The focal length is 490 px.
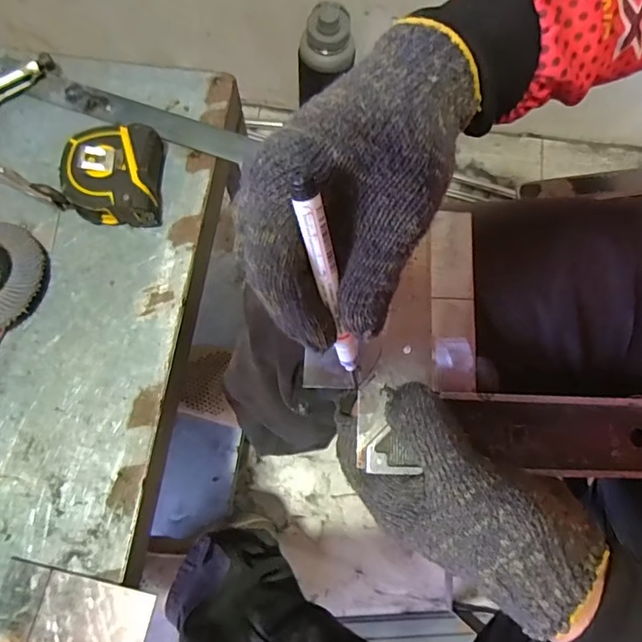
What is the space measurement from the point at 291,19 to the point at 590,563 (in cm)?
89.9

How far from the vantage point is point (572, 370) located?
1.044 feet

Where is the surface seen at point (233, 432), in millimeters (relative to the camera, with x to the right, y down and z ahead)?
(-131, 165, 724)

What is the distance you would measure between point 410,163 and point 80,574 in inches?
12.66

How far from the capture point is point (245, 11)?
33.07 inches

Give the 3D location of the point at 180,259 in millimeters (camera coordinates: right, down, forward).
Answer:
(-109, -47, 376)

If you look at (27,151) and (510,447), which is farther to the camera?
(27,151)

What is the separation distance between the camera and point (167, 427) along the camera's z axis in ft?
1.18

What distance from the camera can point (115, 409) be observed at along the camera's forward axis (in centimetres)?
34.7

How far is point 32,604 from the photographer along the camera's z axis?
12.25 inches

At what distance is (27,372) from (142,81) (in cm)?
25.6

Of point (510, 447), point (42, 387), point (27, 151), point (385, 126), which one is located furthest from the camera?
point (27, 151)

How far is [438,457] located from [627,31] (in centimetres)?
23.4

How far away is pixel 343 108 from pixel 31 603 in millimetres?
348

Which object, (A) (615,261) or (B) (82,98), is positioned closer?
(A) (615,261)

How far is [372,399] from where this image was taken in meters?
0.28

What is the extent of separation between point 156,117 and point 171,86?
0.111ft

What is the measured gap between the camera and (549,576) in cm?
22.3

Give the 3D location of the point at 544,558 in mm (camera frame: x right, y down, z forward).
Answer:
(102, 108, 222)

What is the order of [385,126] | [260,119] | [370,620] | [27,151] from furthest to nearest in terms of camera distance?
[260,119] → [370,620] → [27,151] → [385,126]

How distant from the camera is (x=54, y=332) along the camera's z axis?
36.1 cm

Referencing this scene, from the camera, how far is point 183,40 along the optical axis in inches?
35.31

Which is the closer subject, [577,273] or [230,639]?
[577,273]
